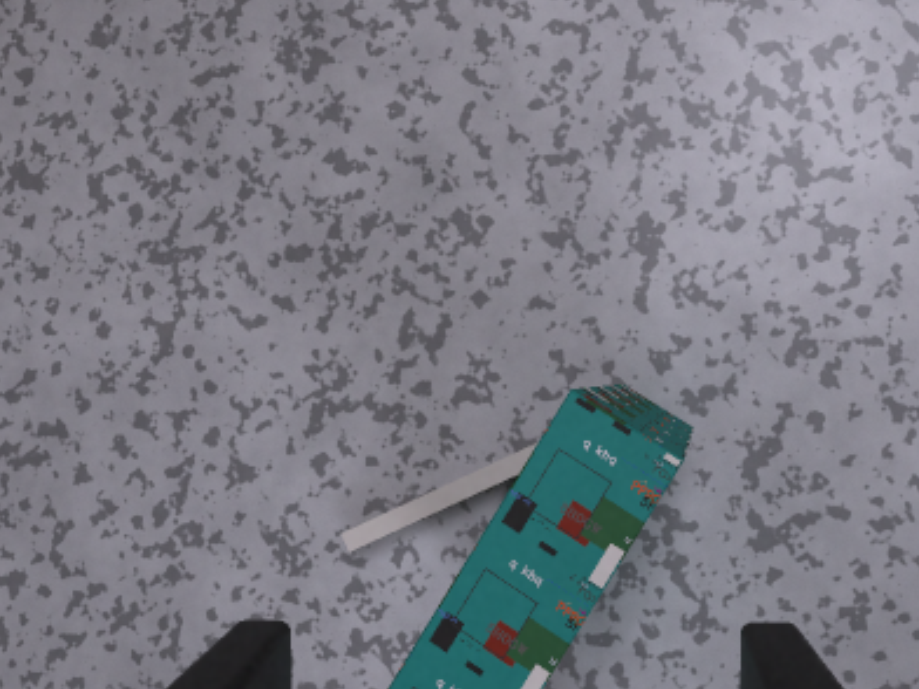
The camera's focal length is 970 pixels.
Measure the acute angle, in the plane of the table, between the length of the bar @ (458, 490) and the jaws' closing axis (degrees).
25
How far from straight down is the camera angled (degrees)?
15
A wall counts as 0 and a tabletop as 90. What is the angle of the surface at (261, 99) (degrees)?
90
